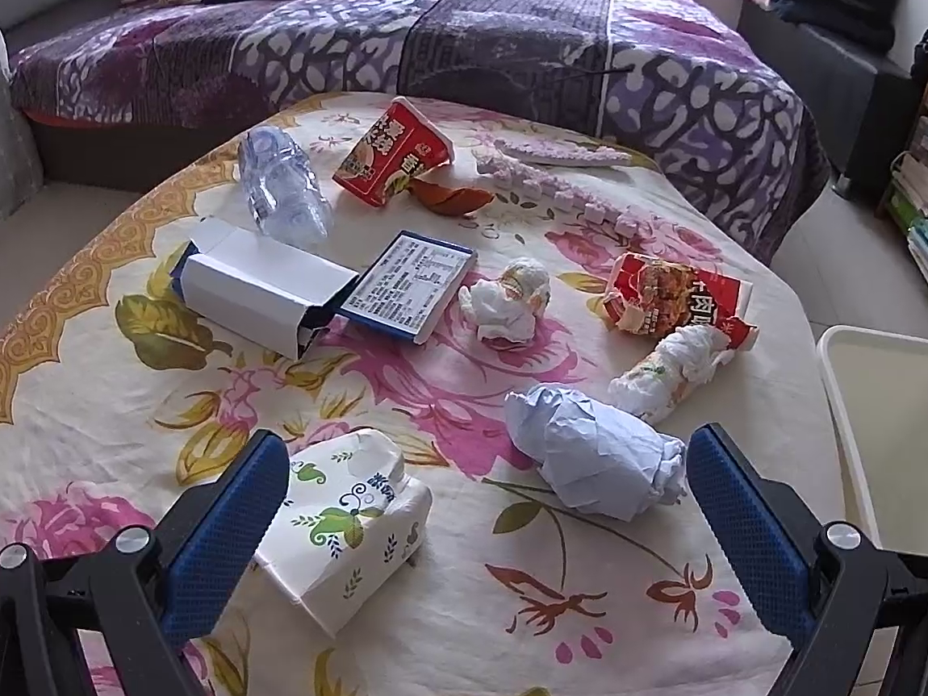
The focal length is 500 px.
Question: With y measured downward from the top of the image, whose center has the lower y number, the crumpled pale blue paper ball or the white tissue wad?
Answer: The white tissue wad.

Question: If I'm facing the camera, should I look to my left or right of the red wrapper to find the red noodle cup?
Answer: Right.

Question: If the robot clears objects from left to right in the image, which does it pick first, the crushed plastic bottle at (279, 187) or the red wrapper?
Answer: The crushed plastic bottle.

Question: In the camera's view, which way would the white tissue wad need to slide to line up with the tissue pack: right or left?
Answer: Left.

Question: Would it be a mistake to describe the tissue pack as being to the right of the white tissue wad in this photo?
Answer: Yes.

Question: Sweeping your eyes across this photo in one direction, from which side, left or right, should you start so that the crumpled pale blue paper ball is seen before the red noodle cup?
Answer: Right.

